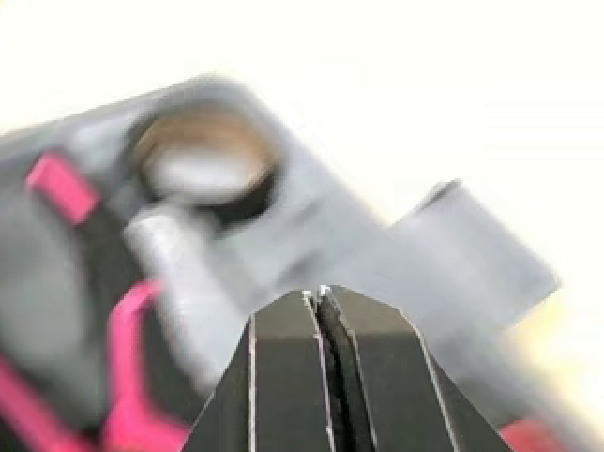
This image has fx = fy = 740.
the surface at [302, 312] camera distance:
8.0 cm
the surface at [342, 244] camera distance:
18.1 cm
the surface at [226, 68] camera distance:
24.6 cm
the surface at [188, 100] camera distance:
22.0 cm
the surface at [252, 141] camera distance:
20.4 cm
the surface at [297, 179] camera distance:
19.5 cm
